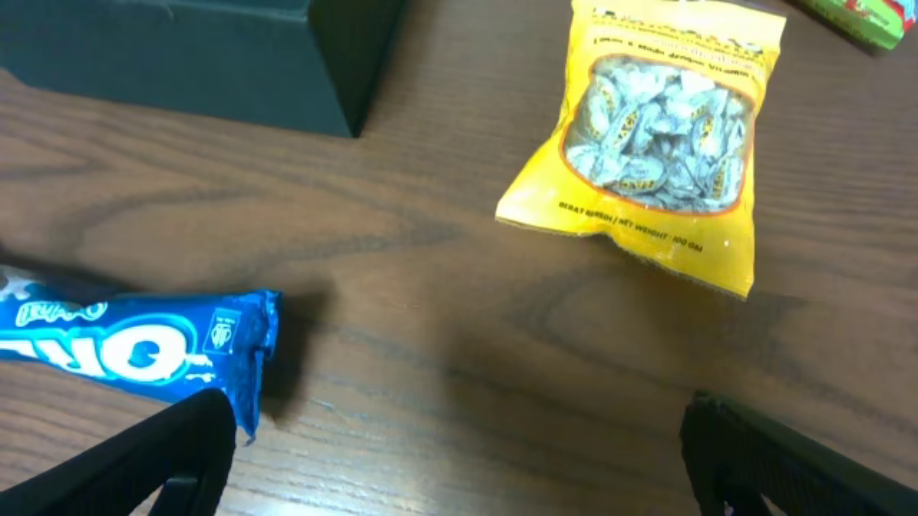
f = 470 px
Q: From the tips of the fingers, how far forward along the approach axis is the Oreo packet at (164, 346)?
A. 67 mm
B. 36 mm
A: A.
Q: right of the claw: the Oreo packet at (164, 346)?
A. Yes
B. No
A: B.
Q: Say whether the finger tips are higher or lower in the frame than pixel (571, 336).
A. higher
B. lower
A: B.
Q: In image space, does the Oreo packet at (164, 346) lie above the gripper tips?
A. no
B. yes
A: B.
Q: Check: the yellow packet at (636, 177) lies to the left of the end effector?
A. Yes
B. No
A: B.
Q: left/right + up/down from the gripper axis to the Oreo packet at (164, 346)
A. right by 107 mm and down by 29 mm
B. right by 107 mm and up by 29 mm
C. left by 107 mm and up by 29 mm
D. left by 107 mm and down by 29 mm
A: D.
